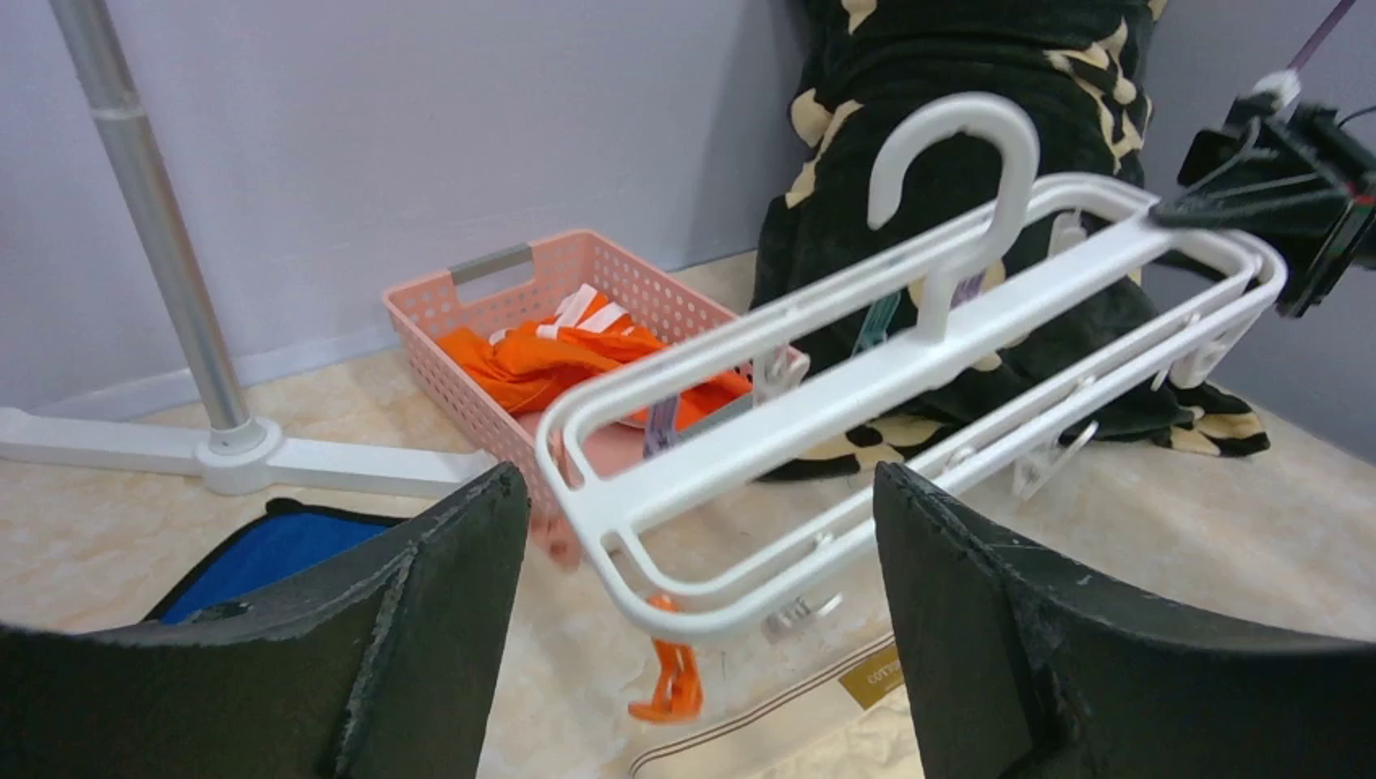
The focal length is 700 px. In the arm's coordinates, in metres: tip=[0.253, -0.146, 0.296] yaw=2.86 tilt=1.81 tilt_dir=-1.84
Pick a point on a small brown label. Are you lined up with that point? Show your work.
Small brown label: at (872, 680)
Where the gripper would land if lowered vertically: below the image
Error right in the image ≈ 0.112 m
Error up in the image ≈ 0.123 m
Image right, in the arm's axes = (cos(yaw), sin(yaw)) = (cos(2.86), sin(2.86)) = (-0.961, 0.278)
Image up, in the arm's axes = (-sin(yaw), cos(yaw)) = (-0.278, -0.961)
Move = error right * image right + error up * image up = 0.112 * (-0.961, 0.278) + 0.123 * (-0.278, -0.961) = (-0.142, -0.087) m
New position = tip + move = (0.253, -0.146) + (-0.142, -0.087) = (0.111, -0.233) m
Distance to move = sqrt((-0.142)^2 + (-0.087)^2) = 0.167 m
Lined up (within 0.02 m)? 0.167 >= 0.02, so no
